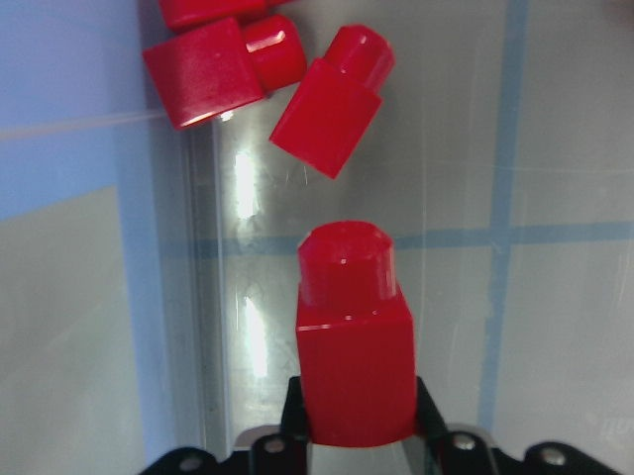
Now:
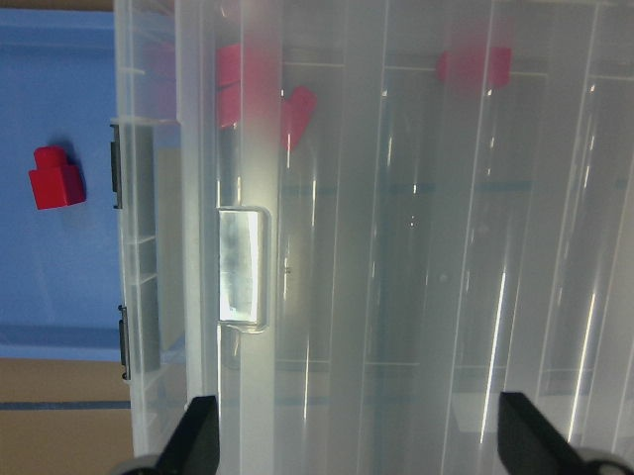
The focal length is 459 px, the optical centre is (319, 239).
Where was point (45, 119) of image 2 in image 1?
out of view
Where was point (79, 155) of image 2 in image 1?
out of view
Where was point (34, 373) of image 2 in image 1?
out of view
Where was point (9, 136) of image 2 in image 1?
out of view
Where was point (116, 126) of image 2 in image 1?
out of view
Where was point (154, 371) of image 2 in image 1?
out of view
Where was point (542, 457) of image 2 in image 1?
on the gripper
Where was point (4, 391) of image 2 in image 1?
out of view
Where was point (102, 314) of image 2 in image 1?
out of view
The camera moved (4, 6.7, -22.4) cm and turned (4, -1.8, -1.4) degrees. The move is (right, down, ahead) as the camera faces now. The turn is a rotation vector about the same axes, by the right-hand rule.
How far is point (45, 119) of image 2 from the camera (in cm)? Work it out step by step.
Match in image 1: out of view, so can't triangulate
Depth by eye ≈ 43.8 cm
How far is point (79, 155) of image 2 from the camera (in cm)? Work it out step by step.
Match in image 1: out of view, so can't triangulate
Depth by eye ≈ 44.7 cm
